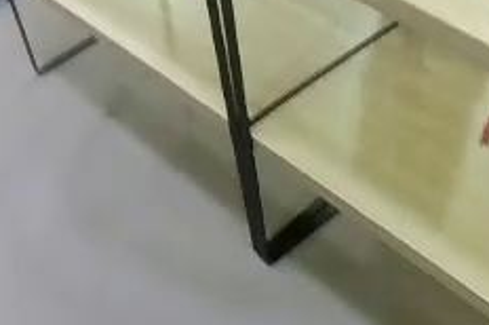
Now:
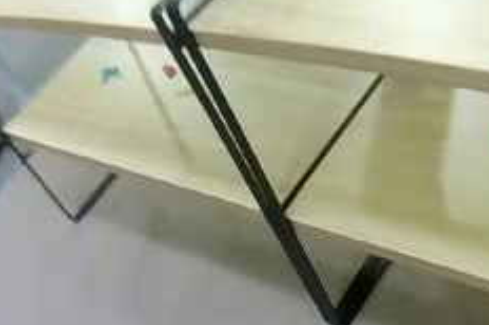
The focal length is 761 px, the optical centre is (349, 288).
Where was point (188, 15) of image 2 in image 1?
out of view
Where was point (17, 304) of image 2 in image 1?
out of view
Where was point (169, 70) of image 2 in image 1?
out of view
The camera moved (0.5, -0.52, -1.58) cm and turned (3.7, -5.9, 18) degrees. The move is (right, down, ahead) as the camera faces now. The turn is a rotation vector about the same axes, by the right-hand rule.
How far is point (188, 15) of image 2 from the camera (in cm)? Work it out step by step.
Match in image 1: out of view, so can't triangulate
Depth by eye ≈ 43.4 cm
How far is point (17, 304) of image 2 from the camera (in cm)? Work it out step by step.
Match in image 1: out of view, so can't triangulate
Depth by eye ≈ 84.9 cm
